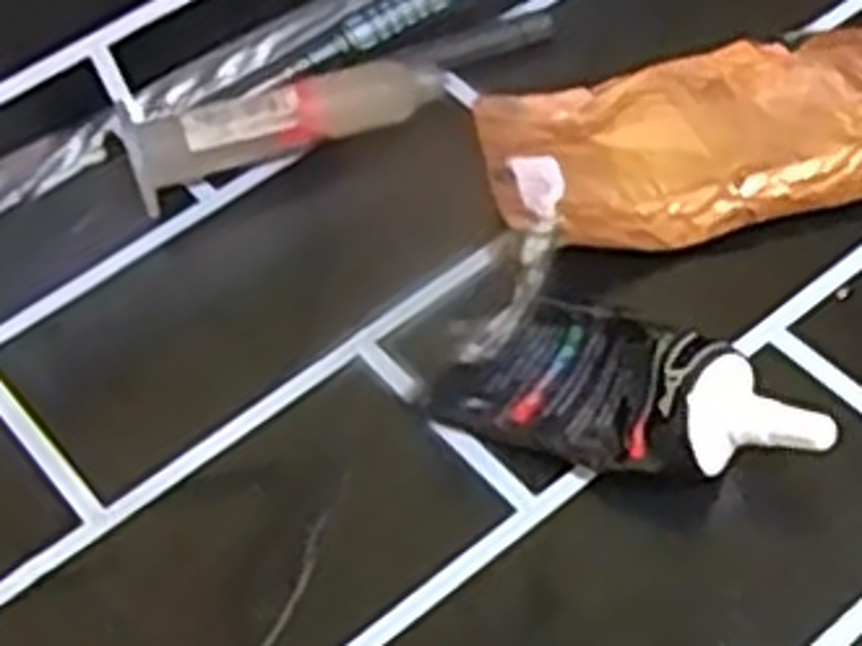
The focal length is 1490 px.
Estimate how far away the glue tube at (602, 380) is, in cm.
34.9
